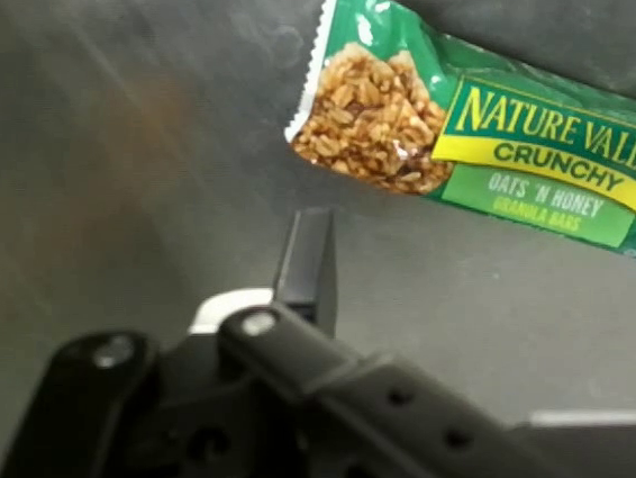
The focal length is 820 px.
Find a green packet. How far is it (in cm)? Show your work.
Position in the image: (430, 116)
Endpoints: (520, 222), (565, 78)
Size in pixels = √((565 - 520)² + (222 - 78)²) = 151 px
Real size ≈ 4.1 cm
Depth = focal length × real size / size in pixels = 820 × 4.1 / 151 = 22.3 cm
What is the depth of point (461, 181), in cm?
22.0
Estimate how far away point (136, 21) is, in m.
0.221
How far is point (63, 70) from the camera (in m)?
0.212
